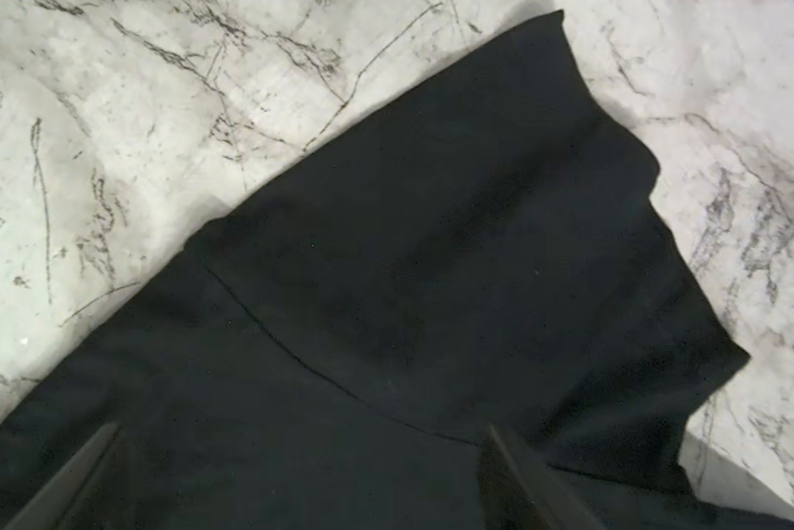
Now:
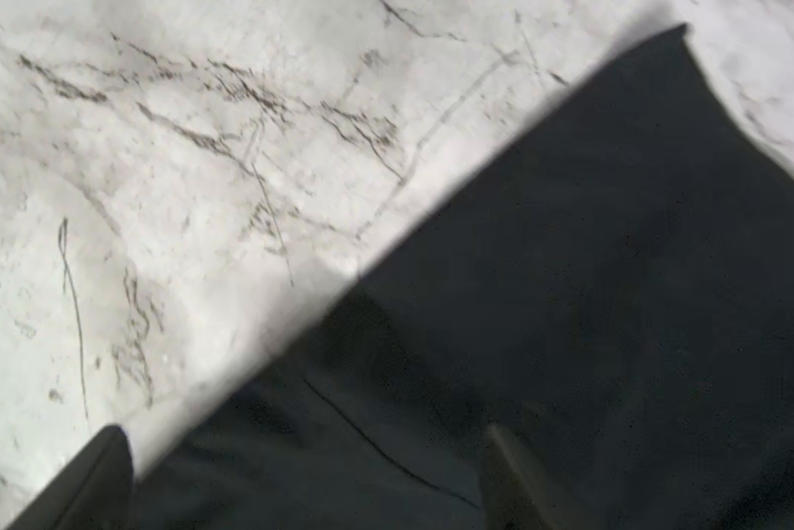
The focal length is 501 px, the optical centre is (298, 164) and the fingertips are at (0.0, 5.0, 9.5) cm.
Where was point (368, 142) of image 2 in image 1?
[316, 68]
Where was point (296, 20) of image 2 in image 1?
out of view
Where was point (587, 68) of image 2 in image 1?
[496, 22]
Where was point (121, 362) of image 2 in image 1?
[86, 253]
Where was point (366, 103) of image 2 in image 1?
[316, 35]
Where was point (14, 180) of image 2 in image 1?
out of view
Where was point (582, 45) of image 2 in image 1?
[493, 2]
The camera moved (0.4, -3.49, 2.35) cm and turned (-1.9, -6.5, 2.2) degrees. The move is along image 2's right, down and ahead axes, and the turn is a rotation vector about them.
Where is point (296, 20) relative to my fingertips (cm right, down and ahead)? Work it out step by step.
Match in image 1: out of view, so can't triangulate
Estimated depth ≈ 16.8 cm
Right of the camera ≈ -0.1 cm
Down from the camera ≈ -4.5 cm
From the fingertips = (right, down, depth) - fingertips = (-0.1, -4.5, 16.8) - (0.0, 5.0, 9.5) = (-0.1, -9.5, 7.3) cm
Between the fingers? no
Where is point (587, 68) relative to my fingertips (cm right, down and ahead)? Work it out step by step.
Match in image 1: (496, 22)
Lens distortion: small
Corrected for the turn = (496, 22) rotated by (1.9, 6.5, -2.2) degrees = (561, -13)
Disparity in y = -13 - 68 = -81 px
Pixels from centre = -13 - 164 = -177 px
Depth = (focal length · move down - pixels from centre · move ahead) / disparity = (501 · (-3.49) - (-177) · 2.35) / (-81) = (-1748.49 - (-415.95)) / (-81) = -1332.54 / (-81) = 16.5 cm
Right of the camera ≈ 9.5 cm
Down from the camera ≈ -2.9 cm
From the fingertips = (right, down, depth) - fingertips = (9.5, -2.9, 16.5) - (0.0, 5.0, 9.5) = (9.5, -7.9, 7.0) cm
Between the fingers? no
